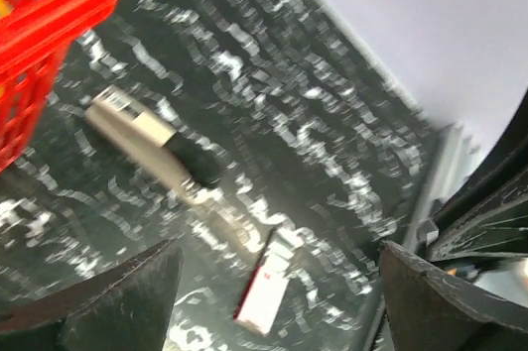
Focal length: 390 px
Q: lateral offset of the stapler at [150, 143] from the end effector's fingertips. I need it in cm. Left 13.0 cm.
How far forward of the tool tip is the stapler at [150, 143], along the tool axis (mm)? About 207 mm.
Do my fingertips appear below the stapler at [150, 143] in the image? Yes.
